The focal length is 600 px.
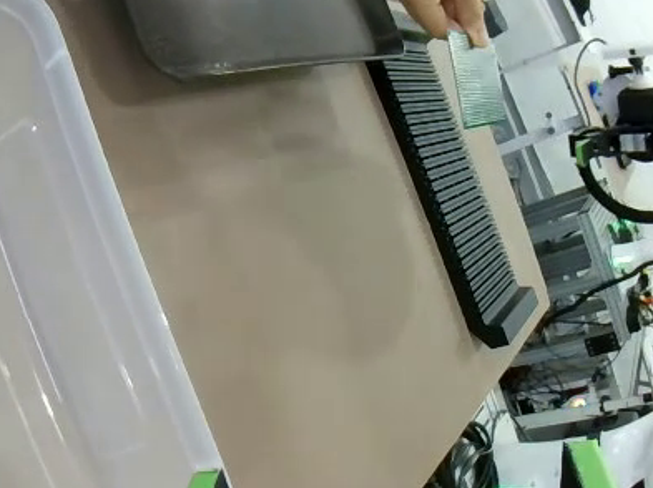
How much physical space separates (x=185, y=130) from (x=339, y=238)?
204mm

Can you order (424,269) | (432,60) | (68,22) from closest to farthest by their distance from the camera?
1. (68,22)
2. (424,269)
3. (432,60)

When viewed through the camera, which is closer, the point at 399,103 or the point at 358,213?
the point at 358,213

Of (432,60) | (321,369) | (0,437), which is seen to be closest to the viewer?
(0,437)

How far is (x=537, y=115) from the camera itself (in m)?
3.317

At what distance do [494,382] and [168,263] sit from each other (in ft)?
1.782

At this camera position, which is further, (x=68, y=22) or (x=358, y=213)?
(x=358, y=213)

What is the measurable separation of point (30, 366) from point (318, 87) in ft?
1.518

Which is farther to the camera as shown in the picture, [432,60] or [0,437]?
[432,60]

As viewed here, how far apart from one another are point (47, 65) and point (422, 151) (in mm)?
577

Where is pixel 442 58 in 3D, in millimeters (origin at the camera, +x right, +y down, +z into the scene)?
(196, -318, 985)

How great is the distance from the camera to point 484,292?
811 millimetres

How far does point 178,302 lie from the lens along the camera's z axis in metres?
0.429

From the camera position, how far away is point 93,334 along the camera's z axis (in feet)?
1.010

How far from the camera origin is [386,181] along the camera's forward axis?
731 mm

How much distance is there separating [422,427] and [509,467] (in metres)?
0.424

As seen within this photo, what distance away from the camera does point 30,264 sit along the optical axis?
0.328 m

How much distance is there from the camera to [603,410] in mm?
2569

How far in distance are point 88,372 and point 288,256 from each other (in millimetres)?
253

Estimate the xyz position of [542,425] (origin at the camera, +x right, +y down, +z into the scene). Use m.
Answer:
(1.077, 0.890, 2.768)

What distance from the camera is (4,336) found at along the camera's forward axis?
1.036 ft

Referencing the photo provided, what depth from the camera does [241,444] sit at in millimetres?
432

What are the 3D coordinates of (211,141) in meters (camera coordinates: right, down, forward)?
(-0.099, -0.089, 0.510)
